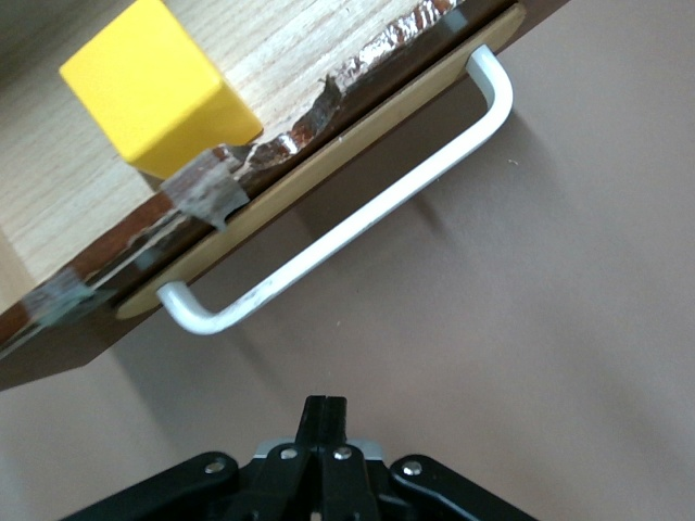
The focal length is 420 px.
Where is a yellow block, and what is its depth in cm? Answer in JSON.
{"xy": [155, 94], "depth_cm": 16.4}
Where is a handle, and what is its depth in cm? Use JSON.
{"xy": [483, 67], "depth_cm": 16.3}
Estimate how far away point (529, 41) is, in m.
0.309
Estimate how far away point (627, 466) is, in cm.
28.4
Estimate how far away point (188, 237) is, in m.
0.154
